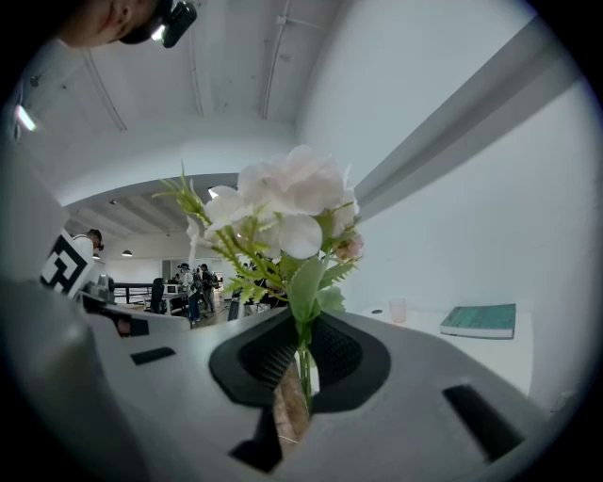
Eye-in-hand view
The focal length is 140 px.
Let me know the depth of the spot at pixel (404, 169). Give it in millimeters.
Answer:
Roughly 592mm
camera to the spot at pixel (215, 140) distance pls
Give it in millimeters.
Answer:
Roughly 1391mm
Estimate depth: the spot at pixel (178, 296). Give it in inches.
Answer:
Roughly 109.6in
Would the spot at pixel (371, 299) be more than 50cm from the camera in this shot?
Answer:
Yes
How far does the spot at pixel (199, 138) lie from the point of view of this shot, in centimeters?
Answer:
Roughly 134.1cm
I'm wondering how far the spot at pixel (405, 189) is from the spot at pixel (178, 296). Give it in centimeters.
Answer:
Roughly 460.5cm
